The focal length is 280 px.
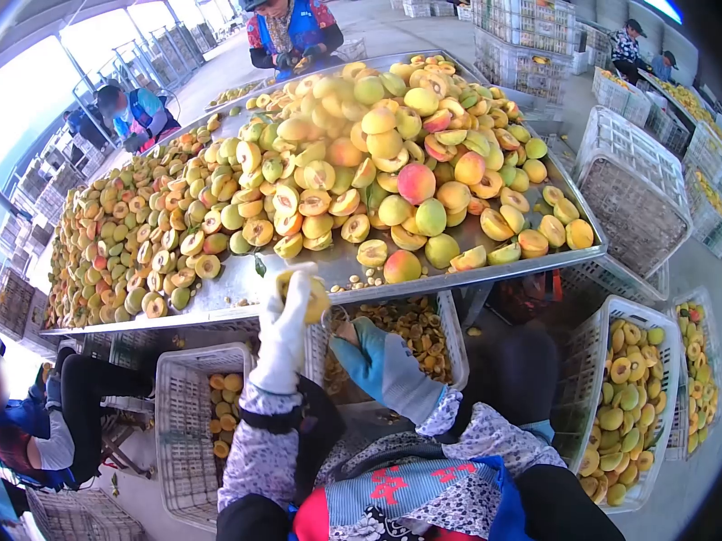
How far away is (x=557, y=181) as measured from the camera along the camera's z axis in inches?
19.18

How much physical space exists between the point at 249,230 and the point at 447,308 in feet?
1.534

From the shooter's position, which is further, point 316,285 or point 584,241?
point 584,241

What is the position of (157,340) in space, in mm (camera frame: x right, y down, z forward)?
(-942, 324, 1001)

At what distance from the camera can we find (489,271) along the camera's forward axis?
39.3cm

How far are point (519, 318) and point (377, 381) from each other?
0.569 meters

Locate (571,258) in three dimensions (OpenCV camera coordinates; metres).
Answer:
(0.371, -0.024, 0.383)

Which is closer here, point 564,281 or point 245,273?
point 245,273

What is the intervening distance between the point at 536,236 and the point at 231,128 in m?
1.285

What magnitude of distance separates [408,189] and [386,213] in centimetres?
6.4

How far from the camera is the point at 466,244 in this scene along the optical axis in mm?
522

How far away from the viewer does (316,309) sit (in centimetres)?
34.6

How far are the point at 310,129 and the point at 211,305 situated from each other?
1.397ft

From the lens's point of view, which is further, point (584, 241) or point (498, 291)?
point (498, 291)

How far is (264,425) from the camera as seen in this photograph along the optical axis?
0.293 m

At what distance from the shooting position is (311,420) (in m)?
0.342

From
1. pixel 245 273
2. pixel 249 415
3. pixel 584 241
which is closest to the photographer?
pixel 249 415

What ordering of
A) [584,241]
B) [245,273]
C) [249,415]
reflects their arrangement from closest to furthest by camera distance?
[249,415], [584,241], [245,273]

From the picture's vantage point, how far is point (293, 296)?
32.5 cm

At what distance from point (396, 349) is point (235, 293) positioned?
1.240 feet

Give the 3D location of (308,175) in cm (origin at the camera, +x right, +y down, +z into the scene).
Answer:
(-9.4, -17.3, 47.7)

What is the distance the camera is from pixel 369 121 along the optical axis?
0.429m

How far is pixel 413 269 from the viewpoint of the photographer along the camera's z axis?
1.501ft
